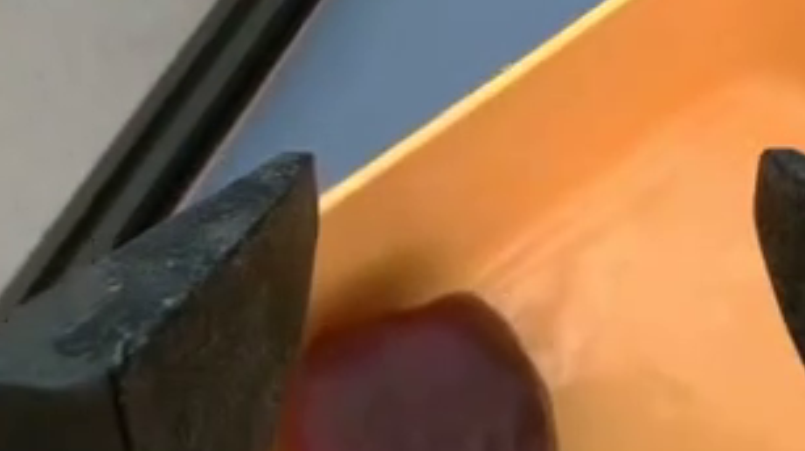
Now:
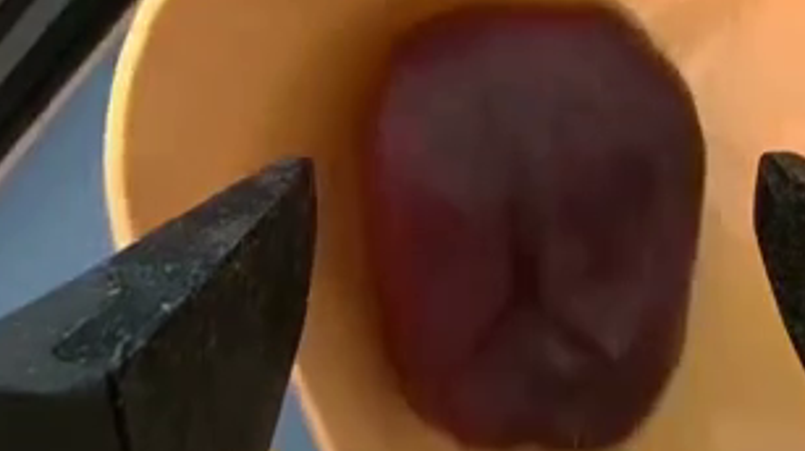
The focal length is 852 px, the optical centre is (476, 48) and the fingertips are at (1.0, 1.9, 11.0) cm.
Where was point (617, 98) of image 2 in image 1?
[481, 374]
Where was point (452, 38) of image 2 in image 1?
[349, 355]
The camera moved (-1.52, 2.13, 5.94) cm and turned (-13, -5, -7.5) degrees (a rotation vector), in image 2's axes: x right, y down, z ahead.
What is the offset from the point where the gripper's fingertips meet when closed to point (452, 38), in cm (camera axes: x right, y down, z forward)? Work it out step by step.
In image 1: (349, 355)
Lens distortion: small
Corrected for the turn = (349, 355) rotated by (13, 5, 7.5) degrees = (404, 135)
Disparity in y = 135 − 38 = 97 px
Pixels from centre = 135 − 48 = 87 px
Depth = (focal length × move down − pixels from centre × move ahead) ÷ disparity = (852 × 2.13 − 87 × 5.94) ÷ 97 = (1814.76 − 516.78) ÷ 97 = 1297.98 ÷ 97 = 13.4 cm
Right of the camera = (x − centre x) × depth ÷ focal length = (452 − 476) × 13.4 ÷ 852 = -0.4 cm
Down from the camera = (y − centre y) × depth ÷ focal length = (38 − 48) × 13.4 ÷ 852 = -0.2 cm
From the fingertips = (right, down, depth) − fingertips = (-0.4, -0.2, 13.4) − (1.0, 1.9, 11.0) = (-1.4, -2.1, 2.4) cm
Between the fingers? no
